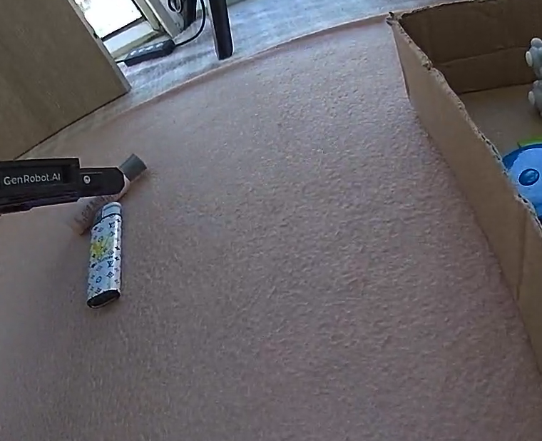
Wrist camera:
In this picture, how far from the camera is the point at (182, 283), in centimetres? 23.8 centimetres
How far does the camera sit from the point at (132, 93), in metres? 0.445 metres
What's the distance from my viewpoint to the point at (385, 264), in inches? 8.0 inches
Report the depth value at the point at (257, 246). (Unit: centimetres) 23.6 centimetres
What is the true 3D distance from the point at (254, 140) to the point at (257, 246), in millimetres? 93 millimetres
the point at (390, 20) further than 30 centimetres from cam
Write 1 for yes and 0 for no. 0
